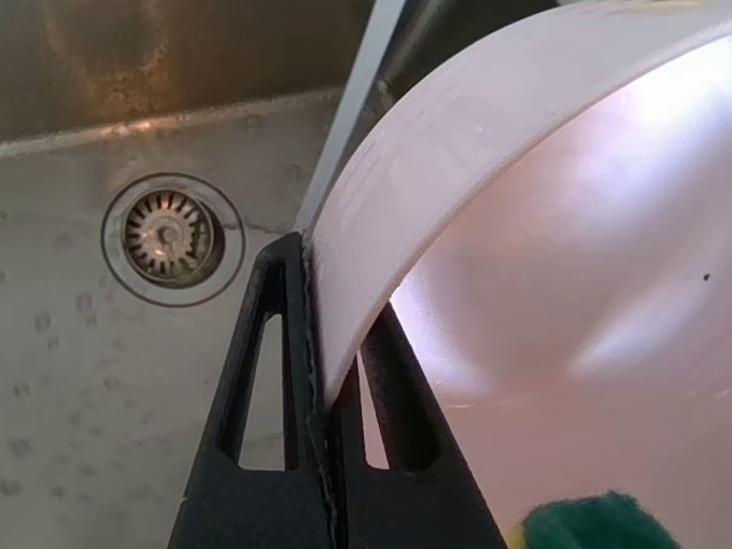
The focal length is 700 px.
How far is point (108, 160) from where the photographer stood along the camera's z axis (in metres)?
0.565

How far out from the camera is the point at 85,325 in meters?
0.513

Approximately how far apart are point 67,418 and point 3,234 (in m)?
0.158

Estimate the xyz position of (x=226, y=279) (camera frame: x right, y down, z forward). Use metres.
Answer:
(-0.115, 0.004, 0.564)

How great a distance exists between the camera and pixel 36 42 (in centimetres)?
44.9

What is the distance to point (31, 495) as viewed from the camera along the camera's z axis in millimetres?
455

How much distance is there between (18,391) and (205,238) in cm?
19.1

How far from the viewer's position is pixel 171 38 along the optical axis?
0.500 m

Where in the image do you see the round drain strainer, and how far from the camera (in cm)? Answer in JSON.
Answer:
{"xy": [171, 238], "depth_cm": 56.1}

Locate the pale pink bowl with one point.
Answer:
(646, 250)

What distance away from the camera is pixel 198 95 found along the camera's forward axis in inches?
22.77

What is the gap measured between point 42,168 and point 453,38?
34.9 cm

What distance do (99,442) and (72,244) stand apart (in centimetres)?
16.0

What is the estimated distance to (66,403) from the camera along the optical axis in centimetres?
48.7

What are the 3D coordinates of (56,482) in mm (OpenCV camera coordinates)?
(-219, 149, 464)

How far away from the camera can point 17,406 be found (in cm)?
47.4
